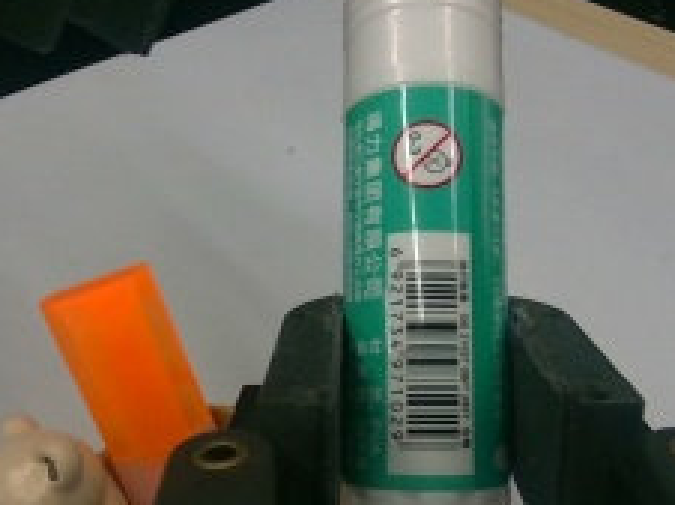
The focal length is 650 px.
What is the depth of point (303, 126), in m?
0.39
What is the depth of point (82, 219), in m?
0.34
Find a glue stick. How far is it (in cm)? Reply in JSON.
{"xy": [425, 294], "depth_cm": 8.0}
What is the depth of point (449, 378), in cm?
8.3
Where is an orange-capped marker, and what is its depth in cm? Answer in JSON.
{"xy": [109, 321], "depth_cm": 13.0}
